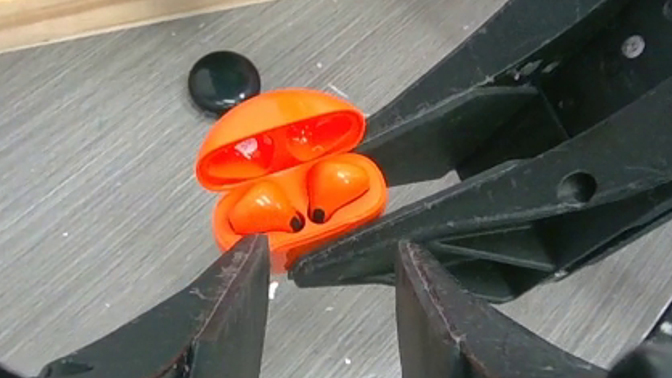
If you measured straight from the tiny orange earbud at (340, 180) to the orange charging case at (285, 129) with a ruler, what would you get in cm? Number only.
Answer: 2.0
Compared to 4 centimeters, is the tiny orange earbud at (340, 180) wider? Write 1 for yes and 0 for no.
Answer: 0
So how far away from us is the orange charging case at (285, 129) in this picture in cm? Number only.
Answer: 16.2
